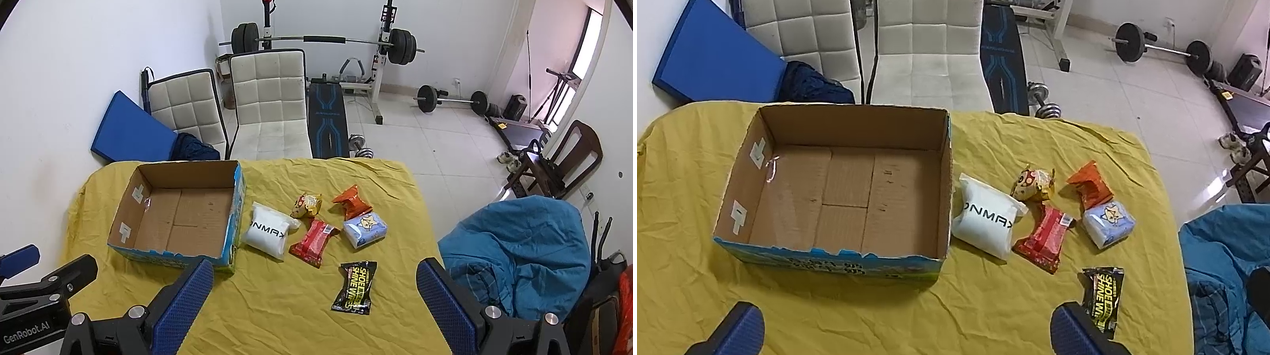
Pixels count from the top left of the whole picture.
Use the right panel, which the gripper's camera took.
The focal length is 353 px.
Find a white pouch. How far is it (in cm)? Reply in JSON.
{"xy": [986, 218], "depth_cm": 52.8}
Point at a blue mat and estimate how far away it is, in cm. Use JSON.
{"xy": [713, 53], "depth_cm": 77.8}
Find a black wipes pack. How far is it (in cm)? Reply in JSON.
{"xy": [1104, 300], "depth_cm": 48.1}
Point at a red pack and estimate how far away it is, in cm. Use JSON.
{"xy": [1044, 239], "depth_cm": 53.1}
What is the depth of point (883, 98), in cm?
114.3
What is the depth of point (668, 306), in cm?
47.4
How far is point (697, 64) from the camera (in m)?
0.736
